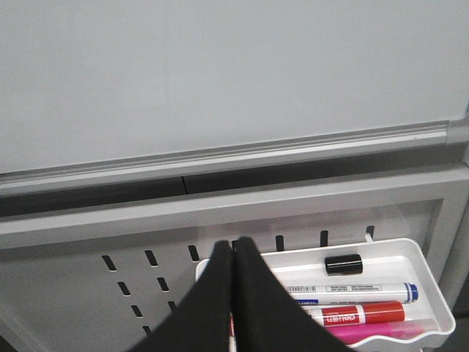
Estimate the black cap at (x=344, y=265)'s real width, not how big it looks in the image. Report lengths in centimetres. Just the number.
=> 1.7
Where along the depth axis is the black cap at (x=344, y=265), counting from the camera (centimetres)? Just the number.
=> 32.0
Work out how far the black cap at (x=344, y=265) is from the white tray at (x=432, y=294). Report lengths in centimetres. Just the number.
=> 7.0
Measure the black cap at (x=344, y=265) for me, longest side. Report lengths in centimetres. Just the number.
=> 3.2
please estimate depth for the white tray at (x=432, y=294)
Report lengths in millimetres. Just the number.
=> 285
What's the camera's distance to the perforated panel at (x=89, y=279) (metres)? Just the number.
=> 0.354
